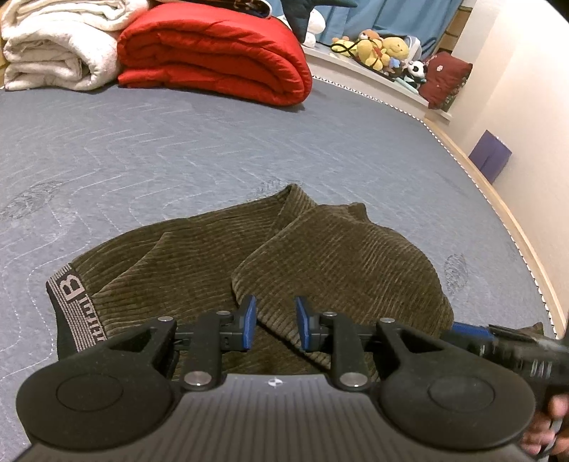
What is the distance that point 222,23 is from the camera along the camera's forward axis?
482 millimetres

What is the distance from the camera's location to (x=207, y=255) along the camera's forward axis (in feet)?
1.02

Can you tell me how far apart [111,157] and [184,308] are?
318 mm

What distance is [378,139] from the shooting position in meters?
0.80

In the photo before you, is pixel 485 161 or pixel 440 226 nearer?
pixel 440 226

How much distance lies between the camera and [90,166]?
0.36m

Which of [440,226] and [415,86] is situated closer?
[440,226]

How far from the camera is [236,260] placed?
0.32 m

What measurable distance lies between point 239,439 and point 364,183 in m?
0.58

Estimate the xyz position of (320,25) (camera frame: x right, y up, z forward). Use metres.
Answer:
(0.204, 1.026, 0.963)

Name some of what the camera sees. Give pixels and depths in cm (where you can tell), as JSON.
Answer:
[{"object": "red comforter", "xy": [213, 53], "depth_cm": 55.5}, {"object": "white blanket", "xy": [56, 46]}, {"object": "dark waistband", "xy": [72, 305], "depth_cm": 19.9}, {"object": "grey quilted mattress", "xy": [177, 152], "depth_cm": 44.1}, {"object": "pants", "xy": [270, 256], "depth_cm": 30.9}]

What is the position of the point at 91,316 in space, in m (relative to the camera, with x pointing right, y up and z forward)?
(-0.184, -0.077, 0.206)

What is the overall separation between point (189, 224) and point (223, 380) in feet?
0.96

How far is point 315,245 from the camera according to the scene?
32.7 cm

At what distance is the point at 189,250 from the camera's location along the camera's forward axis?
0.30 m

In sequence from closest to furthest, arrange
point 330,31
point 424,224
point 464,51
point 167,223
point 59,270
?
point 59,270
point 167,223
point 424,224
point 464,51
point 330,31

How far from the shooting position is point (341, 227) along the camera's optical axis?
34.8 cm

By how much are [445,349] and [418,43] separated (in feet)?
6.38
